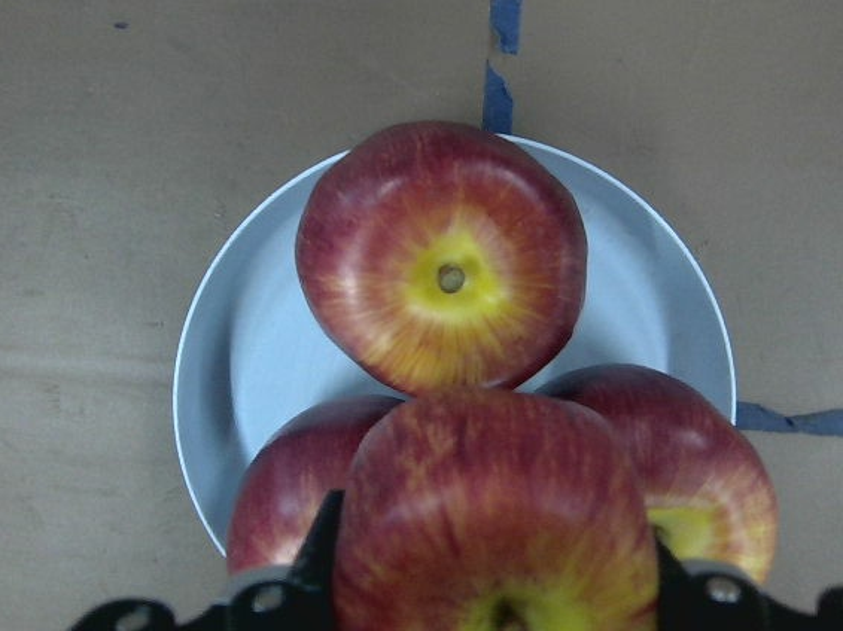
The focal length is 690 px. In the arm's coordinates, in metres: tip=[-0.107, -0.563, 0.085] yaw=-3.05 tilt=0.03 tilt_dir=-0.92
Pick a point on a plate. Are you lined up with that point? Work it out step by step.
Plate: pixel (256, 359)
Going straight down, the gripper lands at: (460, 420)
Offset right in the image ≈ -0.069 m
Offset up in the image ≈ 0.024 m
Image right, in the arm's axes = (cos(yaw), sin(yaw)) = (cos(-3.05), sin(-3.05)) = (-0.996, -0.091)
Image up, in the arm's axes = (-sin(yaw), cos(yaw)) = (0.091, -0.996)
Move = offset right · image right + offset up · image up = -0.069 · (-0.996, -0.091) + 0.024 · (0.091, -0.996) = (0.071, -0.018) m
New position = tip + move = (-0.107, -0.563) + (0.071, -0.018) = (-0.036, -0.581) m
Distance to move = √(0.071² + (-0.018)²) = 0.073 m
Lined up (within 0.02 m)? 0.073 ≥ 0.02, so no
